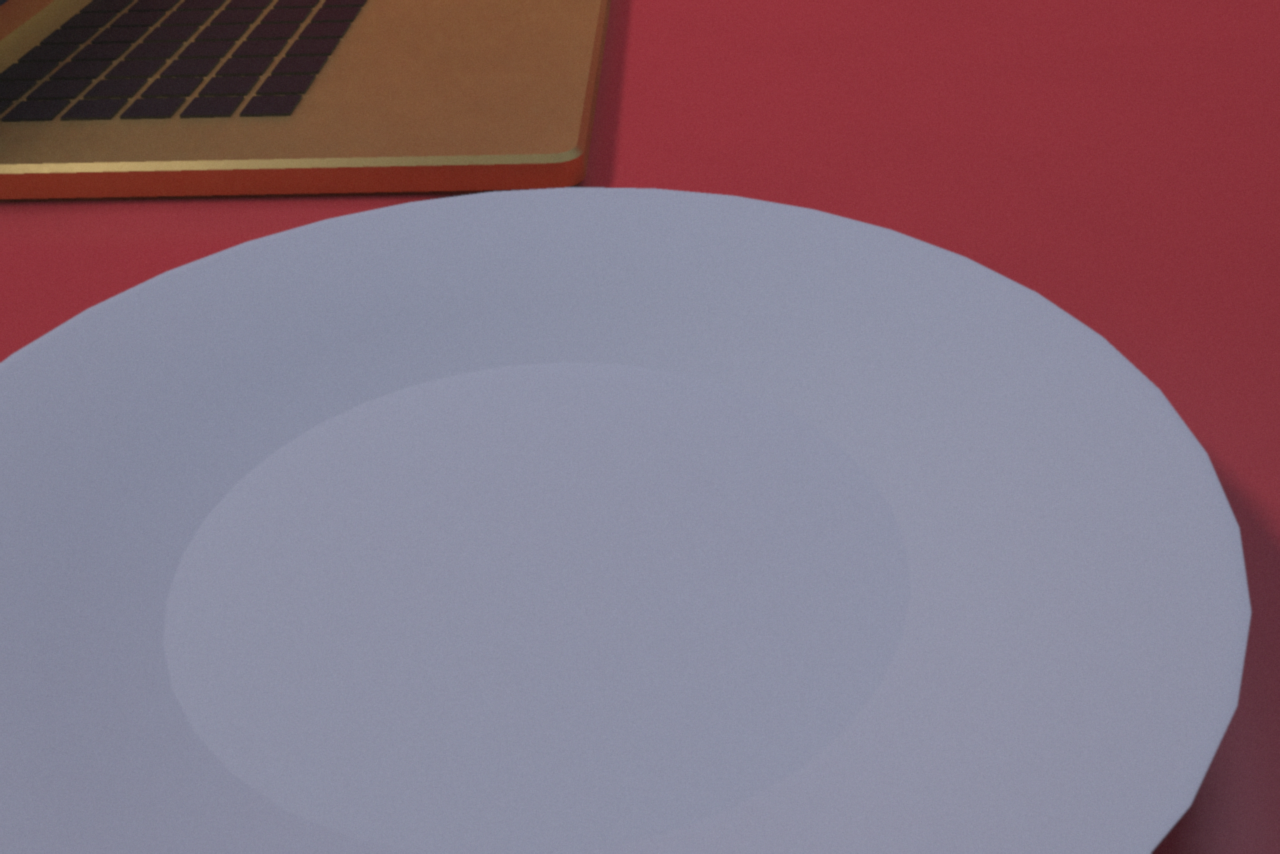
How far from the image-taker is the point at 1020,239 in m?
0.346

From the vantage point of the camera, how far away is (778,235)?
305 millimetres

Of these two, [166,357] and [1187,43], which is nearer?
[166,357]

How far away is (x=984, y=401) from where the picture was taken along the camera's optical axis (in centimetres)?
25.7

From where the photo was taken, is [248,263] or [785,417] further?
[248,263]

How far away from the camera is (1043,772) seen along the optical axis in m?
0.177

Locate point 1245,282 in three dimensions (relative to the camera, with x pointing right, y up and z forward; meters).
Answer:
(0.151, 0.036, 0.323)

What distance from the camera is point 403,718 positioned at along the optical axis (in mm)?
206

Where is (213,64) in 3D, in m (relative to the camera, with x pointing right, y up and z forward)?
(-0.146, 0.124, 0.445)

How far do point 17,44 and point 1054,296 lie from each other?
379mm

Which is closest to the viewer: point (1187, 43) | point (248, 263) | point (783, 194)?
point (248, 263)

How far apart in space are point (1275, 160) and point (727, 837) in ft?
0.983

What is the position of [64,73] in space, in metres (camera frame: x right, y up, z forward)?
(-0.196, 0.121, 0.442)

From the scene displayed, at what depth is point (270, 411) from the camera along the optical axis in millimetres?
275

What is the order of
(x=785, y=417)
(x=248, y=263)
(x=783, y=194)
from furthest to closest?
(x=783, y=194)
(x=248, y=263)
(x=785, y=417)

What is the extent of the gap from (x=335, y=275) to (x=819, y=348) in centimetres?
11.3

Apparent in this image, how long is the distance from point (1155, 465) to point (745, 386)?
89 millimetres

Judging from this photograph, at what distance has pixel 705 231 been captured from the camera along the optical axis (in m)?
0.310

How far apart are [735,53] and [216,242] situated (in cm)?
21.1

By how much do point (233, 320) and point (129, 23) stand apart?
258 millimetres

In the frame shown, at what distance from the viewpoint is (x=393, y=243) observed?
1.017 feet

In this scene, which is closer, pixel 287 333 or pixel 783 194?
pixel 287 333

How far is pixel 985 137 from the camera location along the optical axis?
405mm
